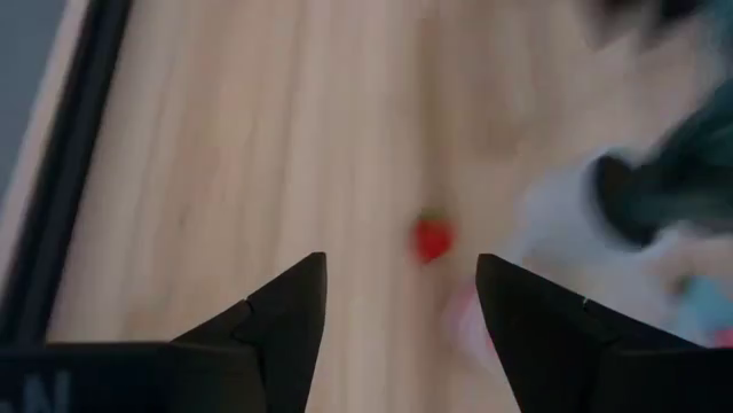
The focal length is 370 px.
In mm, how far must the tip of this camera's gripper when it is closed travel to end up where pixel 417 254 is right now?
192

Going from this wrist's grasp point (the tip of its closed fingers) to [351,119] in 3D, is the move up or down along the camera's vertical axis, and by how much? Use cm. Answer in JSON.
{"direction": "up", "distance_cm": 9.5}

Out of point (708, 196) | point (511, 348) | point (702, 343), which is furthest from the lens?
point (702, 343)

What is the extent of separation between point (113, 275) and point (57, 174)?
75mm

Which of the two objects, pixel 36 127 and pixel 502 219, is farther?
pixel 502 219

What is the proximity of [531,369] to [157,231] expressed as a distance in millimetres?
246

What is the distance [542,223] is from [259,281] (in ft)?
0.83

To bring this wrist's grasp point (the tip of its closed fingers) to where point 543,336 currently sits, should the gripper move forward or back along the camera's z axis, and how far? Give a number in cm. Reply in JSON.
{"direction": "back", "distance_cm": 3.7}

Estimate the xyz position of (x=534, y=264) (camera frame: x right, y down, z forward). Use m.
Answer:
(0.147, 0.049, 0.329)

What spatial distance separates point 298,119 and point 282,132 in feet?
0.06

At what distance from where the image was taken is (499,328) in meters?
0.09

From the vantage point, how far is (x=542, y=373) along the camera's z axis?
0.07 meters

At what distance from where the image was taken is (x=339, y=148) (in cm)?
30.3

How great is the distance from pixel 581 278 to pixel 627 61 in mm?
292

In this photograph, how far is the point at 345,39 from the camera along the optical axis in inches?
13.32

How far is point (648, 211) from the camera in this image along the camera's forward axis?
10.61 inches

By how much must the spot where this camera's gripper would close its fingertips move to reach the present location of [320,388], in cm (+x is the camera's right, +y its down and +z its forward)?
(-4.4, 10.3, 14.3)

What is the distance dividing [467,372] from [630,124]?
1.121 feet

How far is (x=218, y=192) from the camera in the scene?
0.872ft

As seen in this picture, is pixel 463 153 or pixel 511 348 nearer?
pixel 511 348

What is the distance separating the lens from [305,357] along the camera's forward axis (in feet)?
0.27

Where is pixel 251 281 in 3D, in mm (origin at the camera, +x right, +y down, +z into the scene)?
(-82, 50, 257)

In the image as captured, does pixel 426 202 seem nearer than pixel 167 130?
No

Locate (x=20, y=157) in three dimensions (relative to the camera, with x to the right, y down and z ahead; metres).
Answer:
(-0.222, -0.033, 0.234)

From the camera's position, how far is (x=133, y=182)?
25.1 cm

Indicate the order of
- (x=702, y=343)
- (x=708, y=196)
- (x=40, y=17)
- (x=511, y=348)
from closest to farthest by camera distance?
(x=511, y=348) → (x=708, y=196) → (x=40, y=17) → (x=702, y=343)

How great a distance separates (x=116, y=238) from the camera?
0.786 feet
